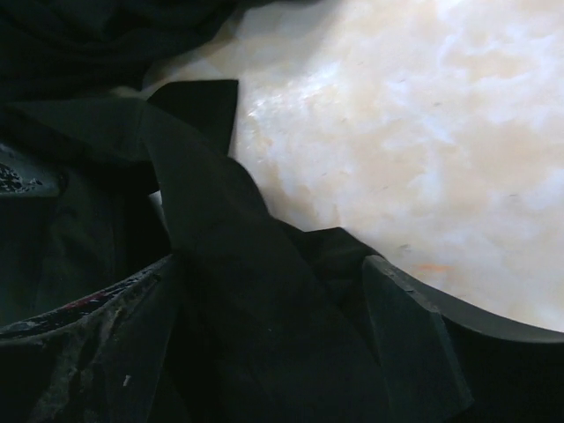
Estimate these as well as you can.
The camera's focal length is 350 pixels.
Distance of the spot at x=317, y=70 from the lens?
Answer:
The camera is 0.208 metres from the spot at x=317, y=70.
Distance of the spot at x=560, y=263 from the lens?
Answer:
The camera is 0.171 metres from the spot at x=560, y=263.
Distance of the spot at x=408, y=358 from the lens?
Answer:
The camera is 0.101 metres from the spot at x=408, y=358.
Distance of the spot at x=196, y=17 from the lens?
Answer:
The camera is 0.189 metres from the spot at x=196, y=17.
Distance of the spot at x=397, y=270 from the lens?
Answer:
The camera is 0.125 metres from the spot at x=397, y=270.
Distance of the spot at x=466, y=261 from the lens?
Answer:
The camera is 0.182 metres from the spot at x=466, y=261.
